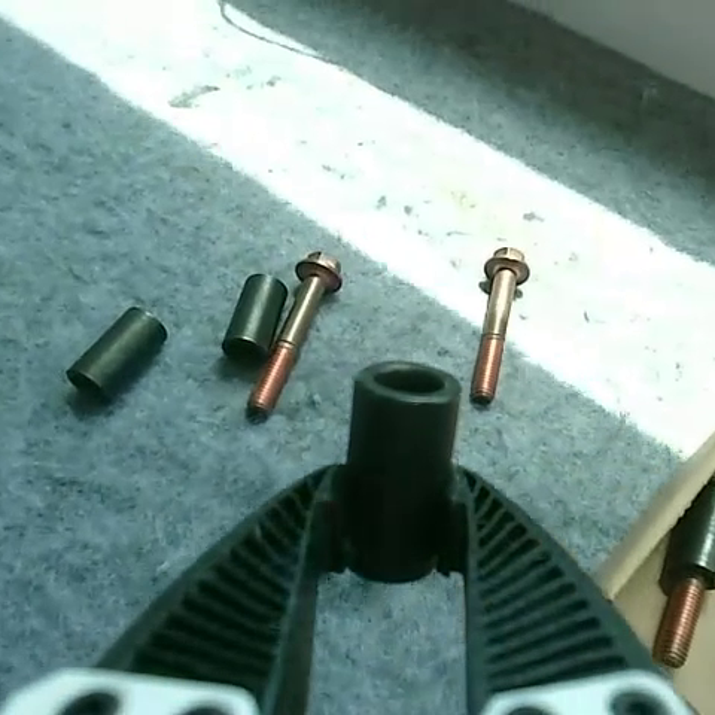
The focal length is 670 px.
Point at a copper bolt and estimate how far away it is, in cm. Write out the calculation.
Pixel: (319, 271)
Edge pixels: (247, 407), (329, 256)
Size in pixels = √((329 - 247)² + (407 - 256)²) = 172 px
Physical size ≈ 7.2 cm
Depth = focal length · physical size / size in pixels = 670 · 7.2 / 172 = 28.0 cm
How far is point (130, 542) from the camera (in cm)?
22.1
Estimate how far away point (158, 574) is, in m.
0.217
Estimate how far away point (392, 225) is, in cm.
31.9
